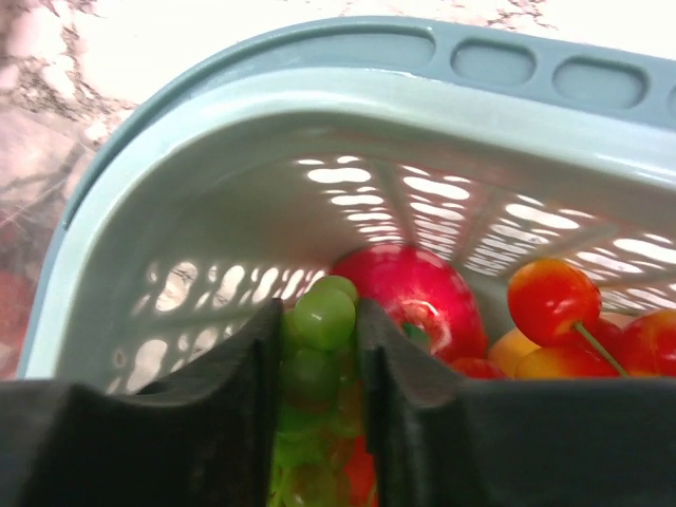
Operator: How far away does the red apple located at (x=423, y=296) sit from the point where this was shot? No need to be exact.
Robot: 16 centimeters
Operator: The green grapes located at (x=321, y=317) or the spot at (x=356, y=264): which one is farther away from the camera?
Robot: the spot at (x=356, y=264)
Operator: The spot at (x=356, y=264) is how far from the teal basket located at (x=318, y=95)? No need to be exact.
Robot: 11 centimeters
Operator: Does the spot at (x=442, y=184) lie farther from the camera than the spot at (x=223, y=449)?
Robot: yes
Operator: depth from camera for the spot at (x=240, y=74)
No need to be exact.
Robot: 7 centimeters
